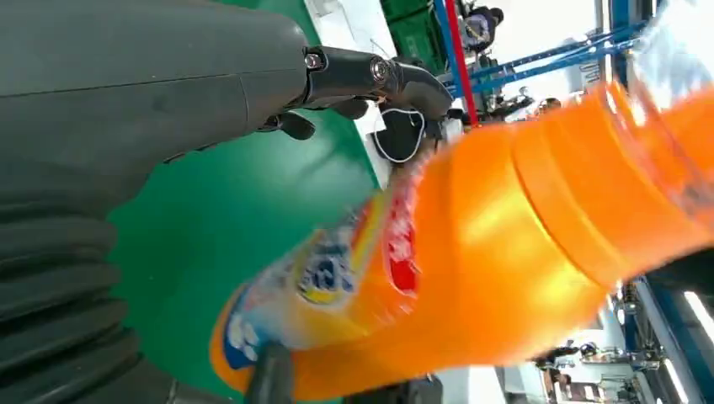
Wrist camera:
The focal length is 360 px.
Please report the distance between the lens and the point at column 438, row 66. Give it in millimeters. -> I'd say 2472 millimeters.
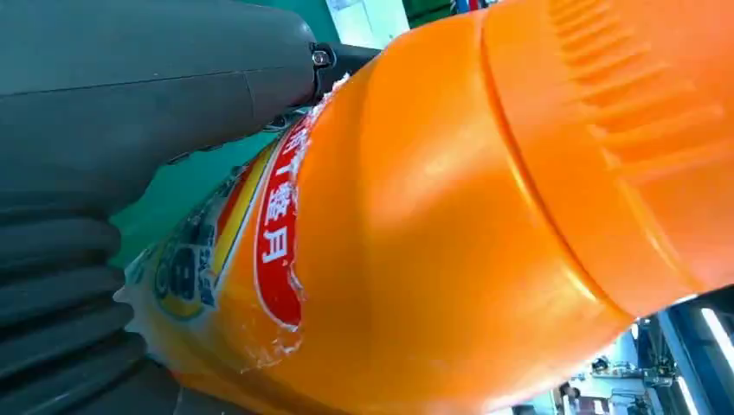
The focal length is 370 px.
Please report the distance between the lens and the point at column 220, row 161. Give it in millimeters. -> I'd say 430 millimeters.
